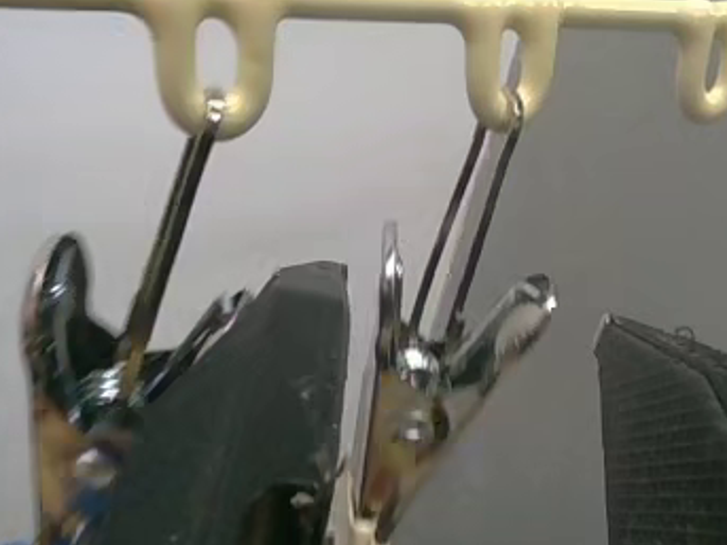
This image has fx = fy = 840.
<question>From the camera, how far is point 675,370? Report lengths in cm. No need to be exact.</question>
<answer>~8 centimeters</answer>
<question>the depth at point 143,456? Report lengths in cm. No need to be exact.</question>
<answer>~7 centimeters</answer>
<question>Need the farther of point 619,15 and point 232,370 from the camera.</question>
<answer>point 619,15</answer>
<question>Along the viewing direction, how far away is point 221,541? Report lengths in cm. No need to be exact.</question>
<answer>~6 centimeters</answer>
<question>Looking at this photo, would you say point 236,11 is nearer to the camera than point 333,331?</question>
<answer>no</answer>
